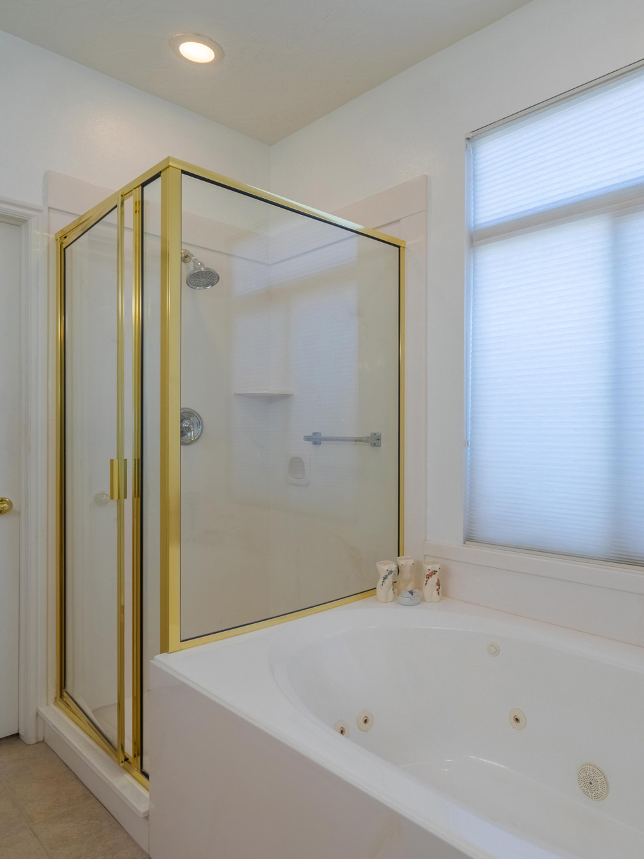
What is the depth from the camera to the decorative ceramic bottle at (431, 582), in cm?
214.5
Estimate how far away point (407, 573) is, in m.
2.199
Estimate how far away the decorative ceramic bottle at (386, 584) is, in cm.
214.6
